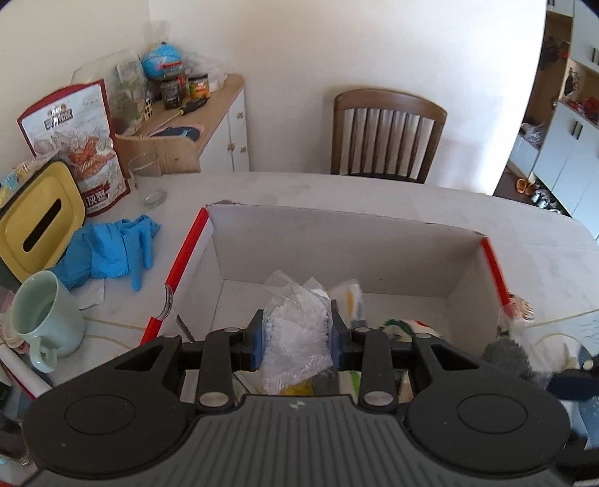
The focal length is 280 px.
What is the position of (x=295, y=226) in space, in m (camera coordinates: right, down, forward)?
(-0.001, -0.021, 0.263)

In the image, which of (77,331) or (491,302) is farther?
(77,331)

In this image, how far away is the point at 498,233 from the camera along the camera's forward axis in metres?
0.405

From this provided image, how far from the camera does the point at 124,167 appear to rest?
47.1cm

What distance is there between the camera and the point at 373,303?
30.7cm

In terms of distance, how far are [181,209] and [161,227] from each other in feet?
0.151

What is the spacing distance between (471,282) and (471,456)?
264 mm

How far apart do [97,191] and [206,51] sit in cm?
75.8

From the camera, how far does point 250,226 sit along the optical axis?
0.268 m

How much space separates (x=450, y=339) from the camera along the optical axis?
272 millimetres

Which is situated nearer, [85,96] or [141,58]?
[85,96]

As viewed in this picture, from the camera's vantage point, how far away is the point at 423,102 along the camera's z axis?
0.871 metres

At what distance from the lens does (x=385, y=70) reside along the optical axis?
0.871 meters

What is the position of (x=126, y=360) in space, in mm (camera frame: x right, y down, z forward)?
(-55, 36, 74)

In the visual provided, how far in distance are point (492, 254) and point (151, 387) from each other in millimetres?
276

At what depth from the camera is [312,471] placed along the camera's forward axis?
39 millimetres

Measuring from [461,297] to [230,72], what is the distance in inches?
40.70

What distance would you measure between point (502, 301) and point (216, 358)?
229 mm

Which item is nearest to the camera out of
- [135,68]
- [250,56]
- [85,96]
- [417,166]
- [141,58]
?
[85,96]

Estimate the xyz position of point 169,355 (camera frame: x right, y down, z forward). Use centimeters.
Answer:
(-4.1, 3.4, 7.9)

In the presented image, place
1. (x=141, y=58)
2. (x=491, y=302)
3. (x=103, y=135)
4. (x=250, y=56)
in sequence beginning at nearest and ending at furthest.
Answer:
(x=491, y=302)
(x=103, y=135)
(x=141, y=58)
(x=250, y=56)

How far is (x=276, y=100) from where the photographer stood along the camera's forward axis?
0.974 meters

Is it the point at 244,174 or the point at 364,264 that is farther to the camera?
the point at 244,174
